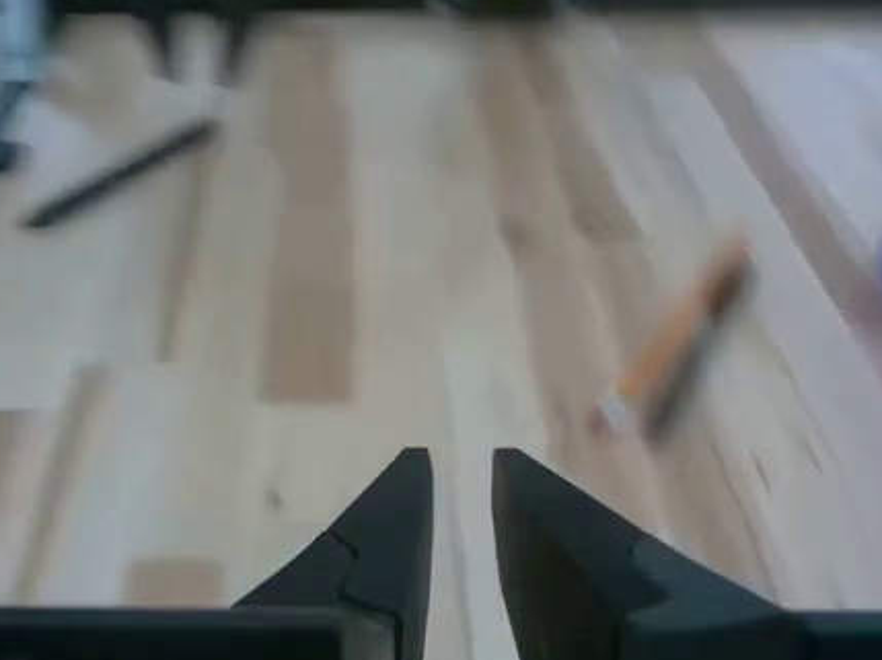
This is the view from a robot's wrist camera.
Determine how far the end effector tips are from the pencil at pixel (673, 356). A rough figure will do. Tell me briefly. Answer: The distance separating the pencil at pixel (673, 356) from the fingertips is 26 cm.
